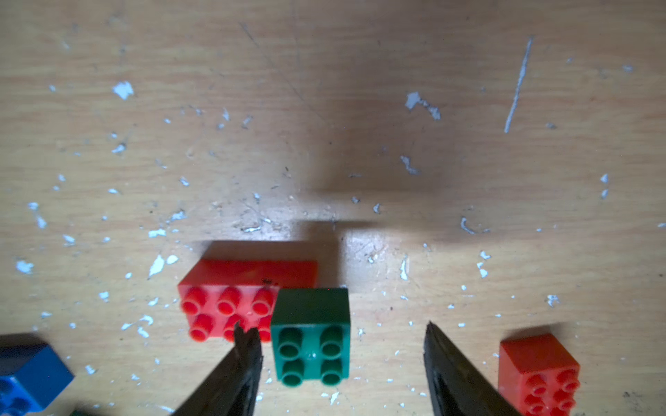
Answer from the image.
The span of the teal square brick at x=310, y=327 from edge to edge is 27 mm.
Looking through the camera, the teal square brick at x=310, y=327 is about 78 mm away.
